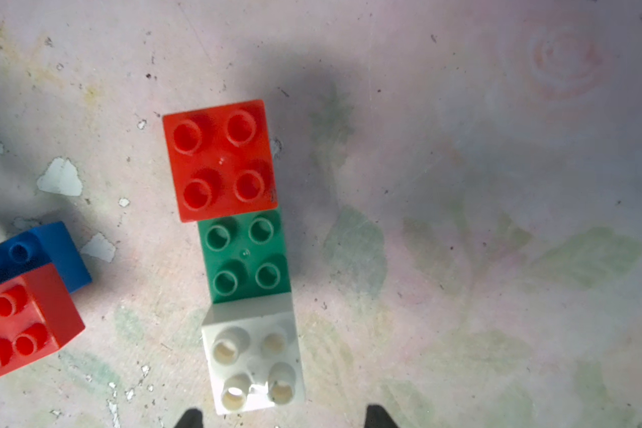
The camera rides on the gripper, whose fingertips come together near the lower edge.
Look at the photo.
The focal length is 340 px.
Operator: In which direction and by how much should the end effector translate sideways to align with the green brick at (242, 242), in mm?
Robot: 12 millimetres to the left, roughly.
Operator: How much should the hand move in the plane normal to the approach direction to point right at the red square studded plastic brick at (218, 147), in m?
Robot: Shift 0.018 metres to the left and 0.060 metres up.
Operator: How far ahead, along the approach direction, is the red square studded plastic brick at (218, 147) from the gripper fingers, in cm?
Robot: Roughly 4.1 centimetres.
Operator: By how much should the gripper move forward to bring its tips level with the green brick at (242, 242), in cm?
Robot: About 4.8 centimetres.
